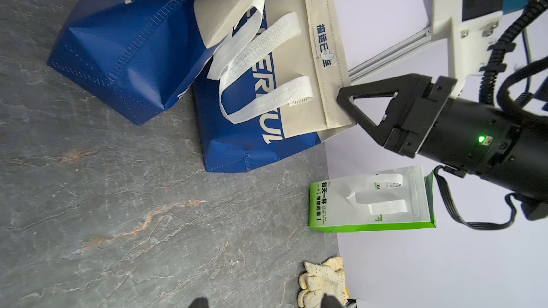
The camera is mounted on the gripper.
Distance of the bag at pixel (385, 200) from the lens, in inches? 19.1
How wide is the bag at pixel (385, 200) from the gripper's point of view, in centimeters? 12.3
